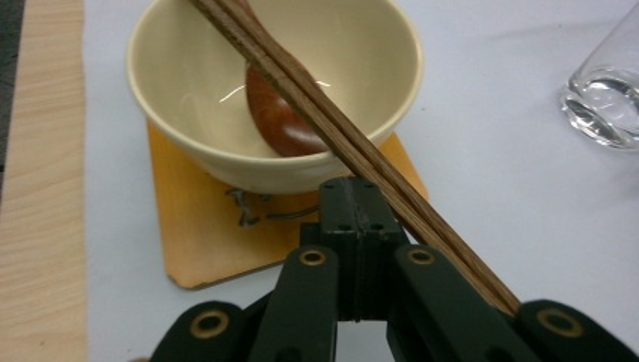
What's the z-distance of the wooden coaster at pixel column 204, row 242 from the camera, in centimeters? Digits only.
16.2
What's the z-distance of the spot at pixel column 588, row 242 from the camera, in centimeters? Digits only.
17.8
What's the z-distance of the brown spoon at pixel column 282, row 125 from the camera, in centimeters? Digits only.
15.9
What's the z-distance of the spot at pixel column 538, row 297 from the camera, in centimeters? Digits only.
16.2
What's the z-distance of the spot at pixel column 184, row 27 from the camera, in centimeters? Digits only.
15.7
What's the z-distance of the spot at pixel column 44, row 58 from the camera, in centimeters? Digits only.
24.2
quick q: the spot at pixel column 23, row 98 under 51cm from the cam? (yes/no)
Yes.
What depth does the camera see the spot at pixel column 300, row 266 at, in centimeters? Digits only.
6.9
